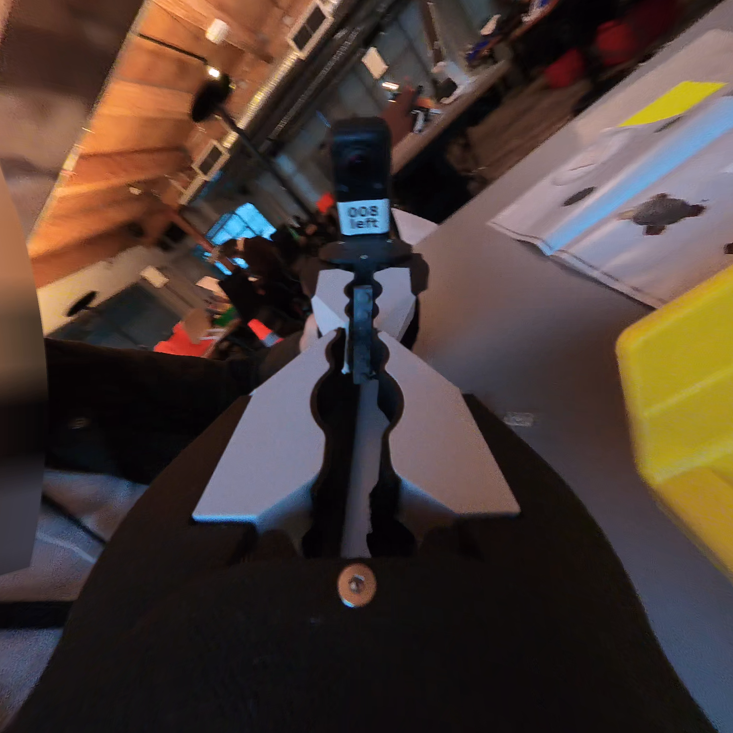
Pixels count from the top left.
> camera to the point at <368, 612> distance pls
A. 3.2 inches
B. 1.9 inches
B
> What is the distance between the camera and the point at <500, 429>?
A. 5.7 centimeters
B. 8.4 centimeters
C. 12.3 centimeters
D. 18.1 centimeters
B
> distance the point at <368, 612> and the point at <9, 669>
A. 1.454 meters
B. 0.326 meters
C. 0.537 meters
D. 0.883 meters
B
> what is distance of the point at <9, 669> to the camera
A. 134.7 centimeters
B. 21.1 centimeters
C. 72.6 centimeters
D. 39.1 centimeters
B
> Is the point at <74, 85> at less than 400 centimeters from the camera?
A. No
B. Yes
B
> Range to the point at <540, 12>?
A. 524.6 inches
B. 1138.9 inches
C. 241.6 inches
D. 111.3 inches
D
